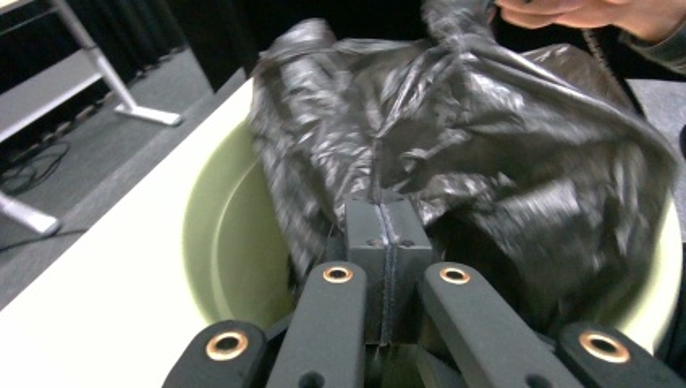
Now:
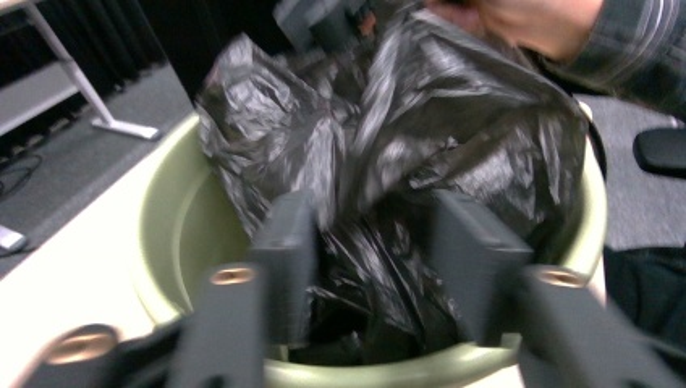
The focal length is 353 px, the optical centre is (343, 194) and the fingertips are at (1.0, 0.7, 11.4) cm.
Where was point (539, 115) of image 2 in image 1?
[616, 147]
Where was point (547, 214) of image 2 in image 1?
[611, 262]
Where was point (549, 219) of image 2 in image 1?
[612, 267]
